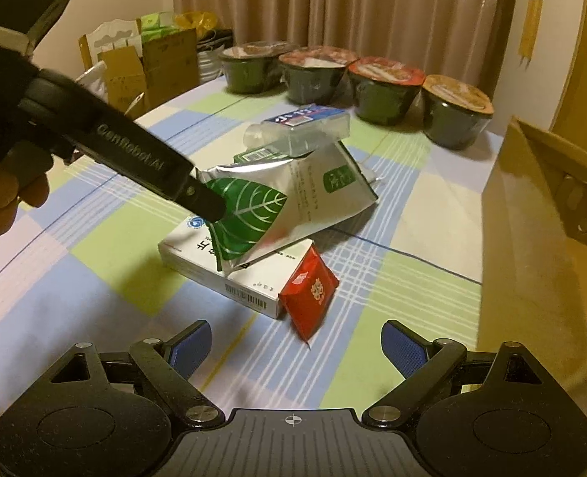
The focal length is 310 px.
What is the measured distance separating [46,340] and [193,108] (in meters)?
0.470

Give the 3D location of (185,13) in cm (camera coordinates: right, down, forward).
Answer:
(-61.3, -129.5, 136.0)

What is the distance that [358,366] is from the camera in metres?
0.208

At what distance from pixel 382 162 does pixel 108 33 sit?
57.10 inches

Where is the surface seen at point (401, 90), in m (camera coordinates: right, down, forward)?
(0.170, -0.234, 0.432)

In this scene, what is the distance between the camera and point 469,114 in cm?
38.9

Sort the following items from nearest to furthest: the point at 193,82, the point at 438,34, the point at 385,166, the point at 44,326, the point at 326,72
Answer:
the point at 44,326 → the point at 385,166 → the point at 326,72 → the point at 438,34 → the point at 193,82

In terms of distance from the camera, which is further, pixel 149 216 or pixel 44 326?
pixel 149 216

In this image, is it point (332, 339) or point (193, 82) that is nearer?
point (332, 339)

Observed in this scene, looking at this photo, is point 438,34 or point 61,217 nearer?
point 61,217

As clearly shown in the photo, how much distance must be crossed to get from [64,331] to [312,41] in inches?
59.51

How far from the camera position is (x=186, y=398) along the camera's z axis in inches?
2.39

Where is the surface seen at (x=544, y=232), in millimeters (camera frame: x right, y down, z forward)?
(160, -6, 151)

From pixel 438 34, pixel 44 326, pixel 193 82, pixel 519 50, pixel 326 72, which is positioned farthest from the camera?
pixel 193 82

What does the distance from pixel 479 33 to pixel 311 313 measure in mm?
1413

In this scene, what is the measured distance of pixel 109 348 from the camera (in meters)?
0.202

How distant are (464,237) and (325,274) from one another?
0.182 meters

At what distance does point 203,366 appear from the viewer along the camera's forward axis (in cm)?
20.2

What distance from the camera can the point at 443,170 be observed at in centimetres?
40.7

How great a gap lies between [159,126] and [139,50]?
0.752 m

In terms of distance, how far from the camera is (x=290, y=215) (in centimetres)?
24.8

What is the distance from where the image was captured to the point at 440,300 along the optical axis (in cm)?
25.1

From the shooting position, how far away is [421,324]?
23.4 cm
